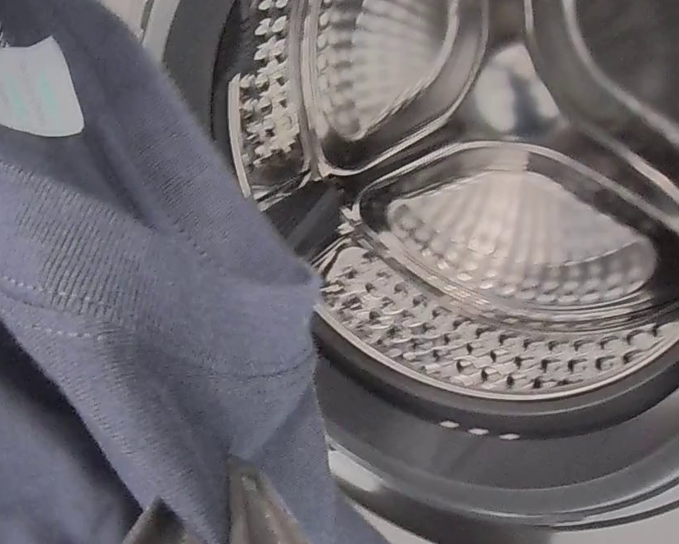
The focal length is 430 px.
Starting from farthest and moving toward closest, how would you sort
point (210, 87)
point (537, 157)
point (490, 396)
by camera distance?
point (537, 157) > point (490, 396) > point (210, 87)

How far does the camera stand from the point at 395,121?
18.03 inches

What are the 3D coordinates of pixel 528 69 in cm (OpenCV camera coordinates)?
(17.3, -16.9, 35.0)

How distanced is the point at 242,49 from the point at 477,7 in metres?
0.232

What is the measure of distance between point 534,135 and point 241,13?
11.52 inches

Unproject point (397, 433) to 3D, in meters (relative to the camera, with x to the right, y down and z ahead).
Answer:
(0.040, 0.102, 0.272)

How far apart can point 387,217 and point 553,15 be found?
0.952ft

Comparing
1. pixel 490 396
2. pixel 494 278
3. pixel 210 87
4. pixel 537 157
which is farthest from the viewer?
pixel 494 278

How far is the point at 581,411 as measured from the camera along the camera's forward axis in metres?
0.224

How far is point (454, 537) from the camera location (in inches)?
9.70

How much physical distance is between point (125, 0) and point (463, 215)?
1.279 feet

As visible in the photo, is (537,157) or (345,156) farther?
(345,156)

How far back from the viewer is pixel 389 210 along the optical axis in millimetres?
532

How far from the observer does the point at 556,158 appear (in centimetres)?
38.5

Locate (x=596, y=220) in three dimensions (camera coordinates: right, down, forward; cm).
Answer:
(24.9, -4.4, 39.7)

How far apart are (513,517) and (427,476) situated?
5.2cm

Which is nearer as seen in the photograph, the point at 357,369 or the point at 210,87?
the point at 210,87

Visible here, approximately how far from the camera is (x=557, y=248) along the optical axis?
1.400ft

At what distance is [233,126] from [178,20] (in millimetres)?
116

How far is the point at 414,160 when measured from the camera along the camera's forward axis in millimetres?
473

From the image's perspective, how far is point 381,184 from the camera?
51.9 centimetres

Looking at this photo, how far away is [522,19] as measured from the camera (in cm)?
32.8
